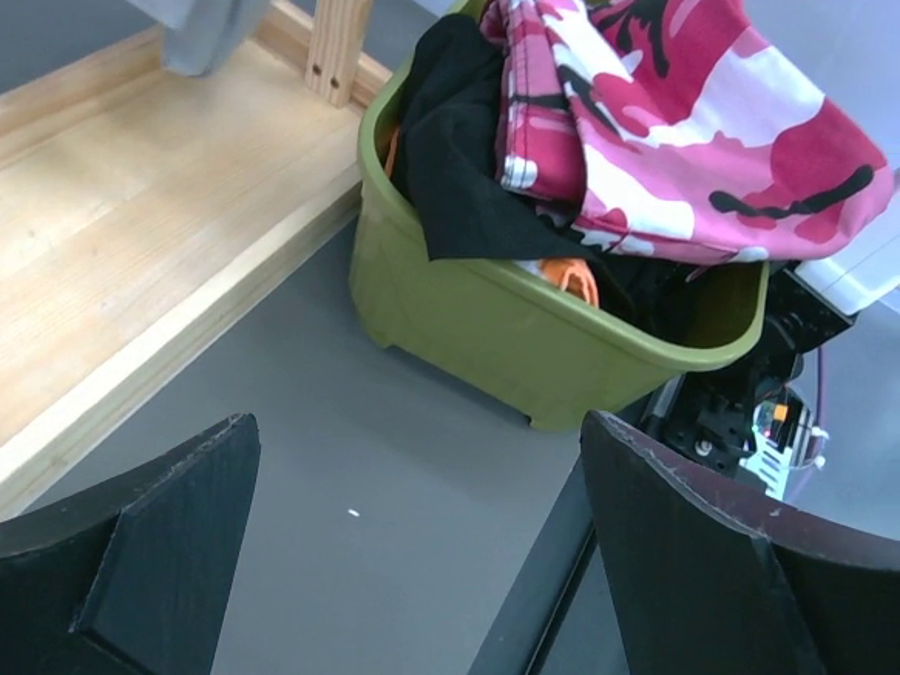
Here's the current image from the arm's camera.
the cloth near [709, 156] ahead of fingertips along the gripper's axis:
284mm
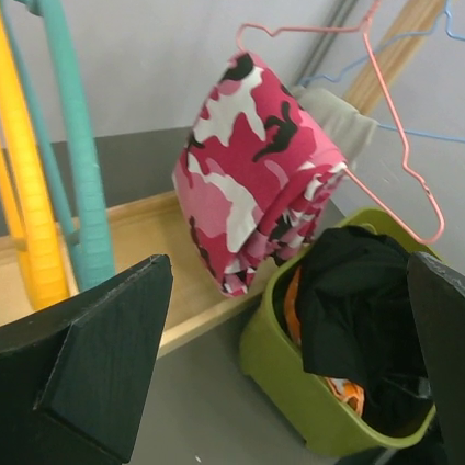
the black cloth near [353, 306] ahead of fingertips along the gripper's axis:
178mm
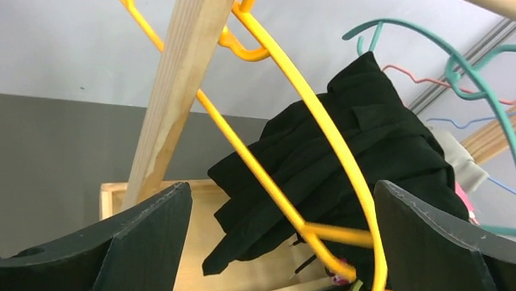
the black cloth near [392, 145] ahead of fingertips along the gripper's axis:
145mm
